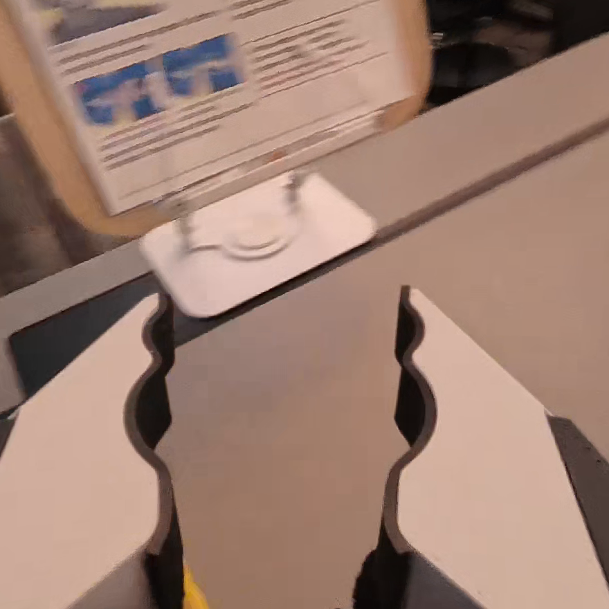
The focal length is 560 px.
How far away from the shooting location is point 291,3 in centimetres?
44.7

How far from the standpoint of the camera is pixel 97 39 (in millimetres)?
391

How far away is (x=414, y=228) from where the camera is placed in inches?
24.13

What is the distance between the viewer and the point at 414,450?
8.8 centimetres

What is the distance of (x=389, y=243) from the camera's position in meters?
0.597
